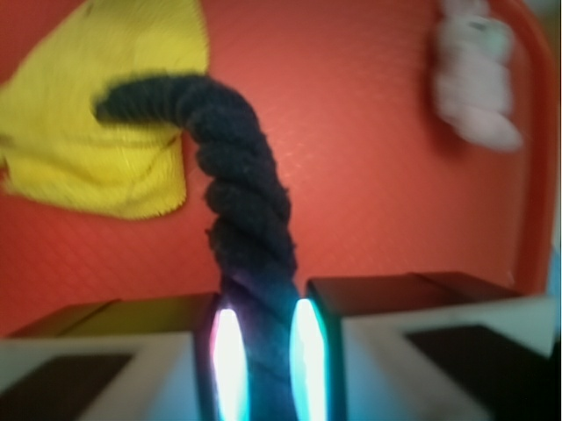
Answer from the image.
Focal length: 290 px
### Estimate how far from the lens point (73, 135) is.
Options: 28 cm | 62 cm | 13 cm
13 cm

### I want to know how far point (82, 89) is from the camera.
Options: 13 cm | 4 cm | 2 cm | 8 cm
13 cm

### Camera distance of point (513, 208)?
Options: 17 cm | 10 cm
17 cm

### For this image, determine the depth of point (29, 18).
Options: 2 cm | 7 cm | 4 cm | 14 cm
14 cm

